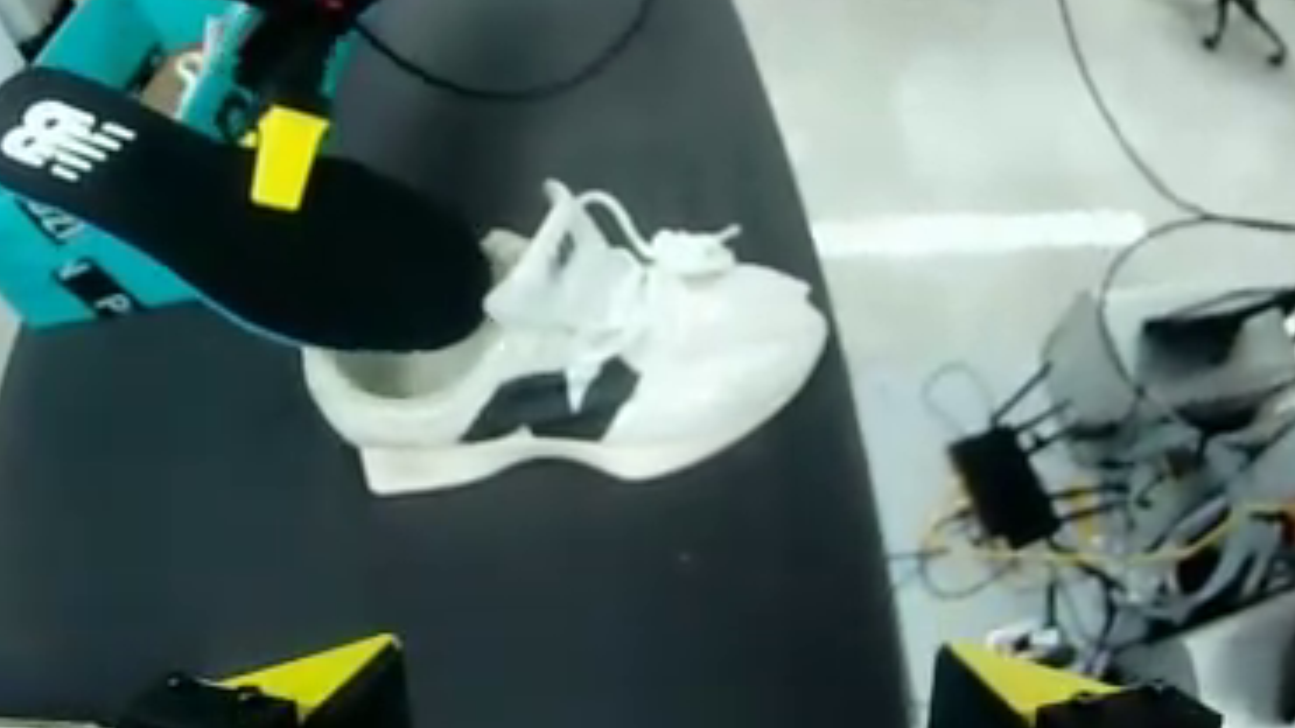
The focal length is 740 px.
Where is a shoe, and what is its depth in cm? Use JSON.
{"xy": [628, 358], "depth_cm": 37.9}
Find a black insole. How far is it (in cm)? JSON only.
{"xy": [348, 271], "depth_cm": 29.6}
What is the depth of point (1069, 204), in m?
1.551
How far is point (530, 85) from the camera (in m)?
0.606
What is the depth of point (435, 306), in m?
0.325
